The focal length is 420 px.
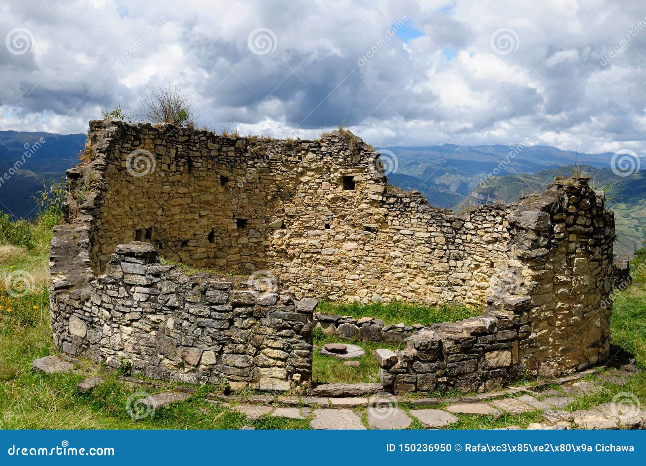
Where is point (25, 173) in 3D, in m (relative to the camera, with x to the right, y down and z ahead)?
(-44.74, -8.99, 63.12)

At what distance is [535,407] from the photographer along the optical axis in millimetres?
6402

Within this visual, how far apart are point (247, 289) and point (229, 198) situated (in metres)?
7.77

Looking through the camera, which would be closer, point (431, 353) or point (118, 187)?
point (431, 353)

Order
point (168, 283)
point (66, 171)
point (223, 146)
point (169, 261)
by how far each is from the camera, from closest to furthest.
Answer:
point (168, 283)
point (169, 261)
point (66, 171)
point (223, 146)

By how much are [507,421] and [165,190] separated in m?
10.3

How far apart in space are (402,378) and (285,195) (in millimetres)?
8602

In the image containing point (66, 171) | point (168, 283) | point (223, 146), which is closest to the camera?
point (168, 283)

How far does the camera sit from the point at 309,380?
637 centimetres

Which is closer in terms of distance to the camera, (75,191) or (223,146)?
(75,191)

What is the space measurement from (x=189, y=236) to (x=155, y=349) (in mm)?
6692

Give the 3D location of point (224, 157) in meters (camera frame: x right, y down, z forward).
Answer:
(-3.14, -2.39, 13.35)

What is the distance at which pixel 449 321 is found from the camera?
11211 mm

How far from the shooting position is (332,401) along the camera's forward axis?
6.24m

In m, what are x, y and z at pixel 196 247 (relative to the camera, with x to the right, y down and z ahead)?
(-3.98, 0.47, 13.15)

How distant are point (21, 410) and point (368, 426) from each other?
4.65m

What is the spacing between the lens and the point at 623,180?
8.31 metres

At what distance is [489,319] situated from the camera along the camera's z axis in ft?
22.7

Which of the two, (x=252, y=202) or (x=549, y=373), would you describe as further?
(x=252, y=202)

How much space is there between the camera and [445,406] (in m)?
6.30

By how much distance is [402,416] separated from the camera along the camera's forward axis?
19.7 feet

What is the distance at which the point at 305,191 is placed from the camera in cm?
1393

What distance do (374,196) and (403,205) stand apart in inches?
37.7
